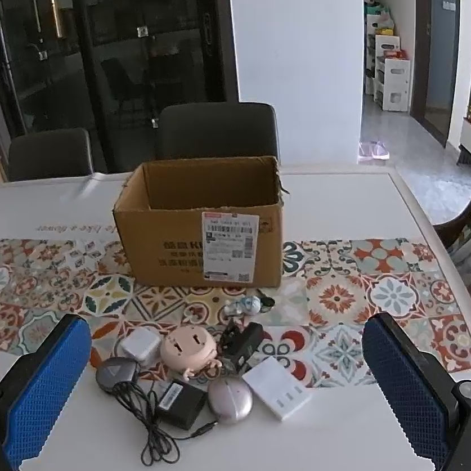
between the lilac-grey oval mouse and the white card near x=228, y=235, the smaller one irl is the lilac-grey oval mouse.
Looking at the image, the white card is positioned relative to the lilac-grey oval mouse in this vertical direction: up.
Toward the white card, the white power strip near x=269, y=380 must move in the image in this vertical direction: up.
